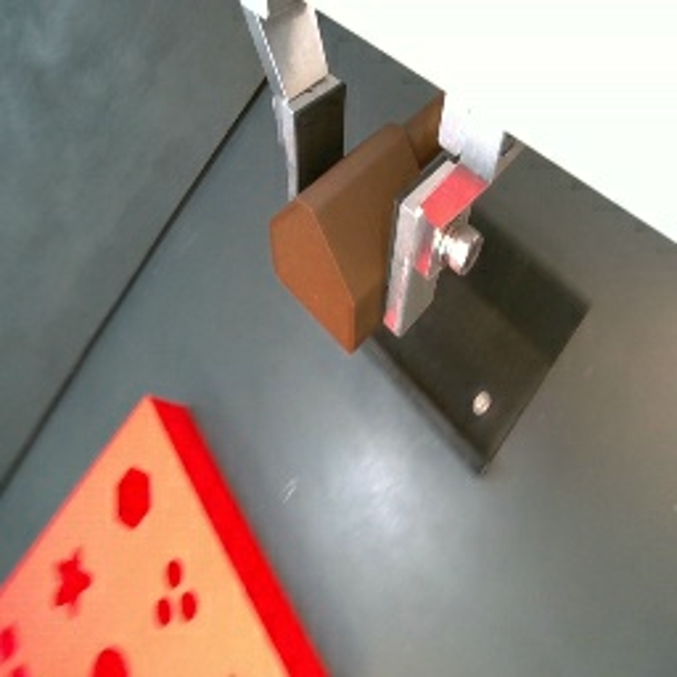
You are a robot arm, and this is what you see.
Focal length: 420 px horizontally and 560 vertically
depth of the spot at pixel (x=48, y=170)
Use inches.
about 14.4 in
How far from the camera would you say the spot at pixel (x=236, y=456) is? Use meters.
about 0.346 m
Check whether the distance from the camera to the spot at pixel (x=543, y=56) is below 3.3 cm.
no
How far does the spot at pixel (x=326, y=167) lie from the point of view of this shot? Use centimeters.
about 15.0 cm
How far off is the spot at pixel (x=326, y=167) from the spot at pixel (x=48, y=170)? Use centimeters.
about 33.8 cm
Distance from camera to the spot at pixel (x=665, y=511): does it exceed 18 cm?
yes
